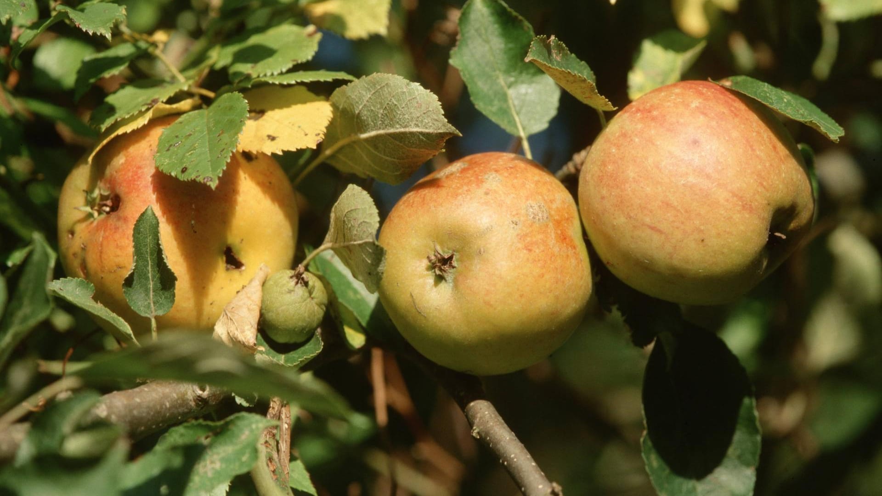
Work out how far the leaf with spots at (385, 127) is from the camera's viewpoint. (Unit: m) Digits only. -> 0.35
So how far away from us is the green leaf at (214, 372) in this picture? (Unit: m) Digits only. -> 0.26
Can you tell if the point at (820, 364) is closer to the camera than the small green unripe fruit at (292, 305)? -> no
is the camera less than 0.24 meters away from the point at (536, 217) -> no
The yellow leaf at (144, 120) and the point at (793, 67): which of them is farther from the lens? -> point at (793, 67)
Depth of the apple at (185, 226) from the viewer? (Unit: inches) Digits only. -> 13
